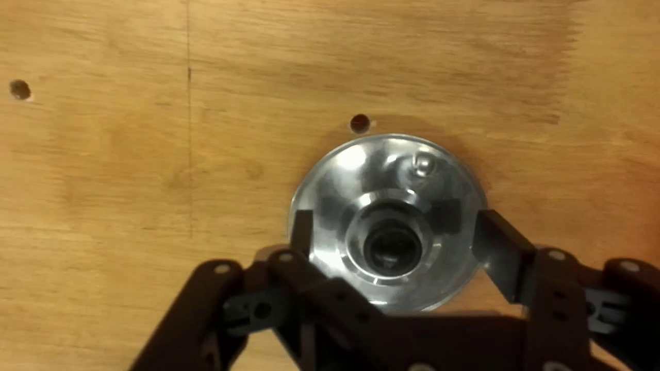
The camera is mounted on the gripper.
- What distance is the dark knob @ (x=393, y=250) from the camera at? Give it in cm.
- 17.8 cm
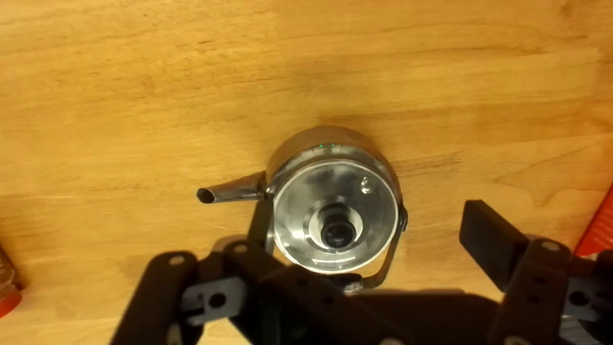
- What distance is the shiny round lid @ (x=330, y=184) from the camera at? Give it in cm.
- 23.6 cm
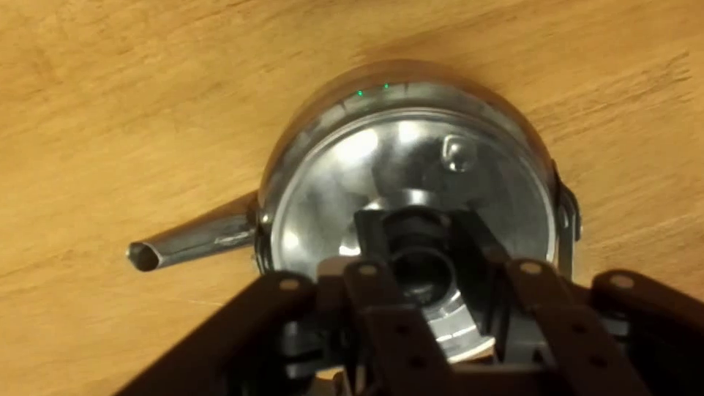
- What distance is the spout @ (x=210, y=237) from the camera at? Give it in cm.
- 19.2 cm
